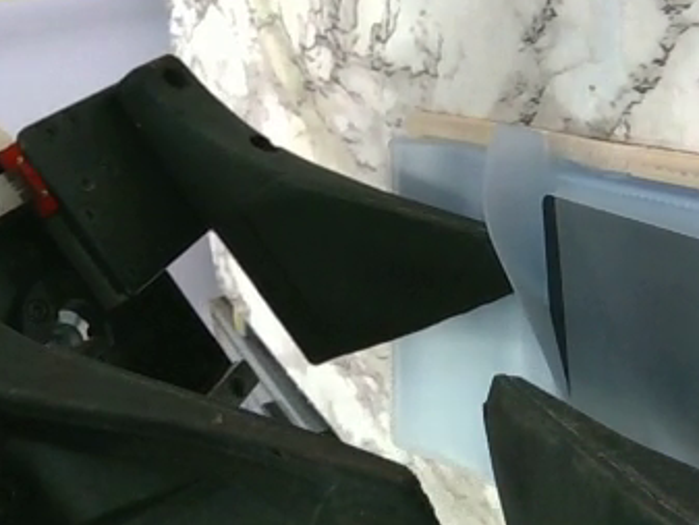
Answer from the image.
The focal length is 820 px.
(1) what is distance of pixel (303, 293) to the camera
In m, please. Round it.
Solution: Close to 0.23 m.
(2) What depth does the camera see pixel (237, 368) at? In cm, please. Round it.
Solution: Roughly 23 cm from the viewpoint.
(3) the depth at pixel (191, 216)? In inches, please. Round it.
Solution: Roughly 9 in.
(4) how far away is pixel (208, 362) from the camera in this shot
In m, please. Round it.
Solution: About 0.23 m from the camera.
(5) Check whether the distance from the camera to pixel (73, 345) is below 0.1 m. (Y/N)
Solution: N
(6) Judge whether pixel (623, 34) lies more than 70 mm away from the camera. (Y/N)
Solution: Y
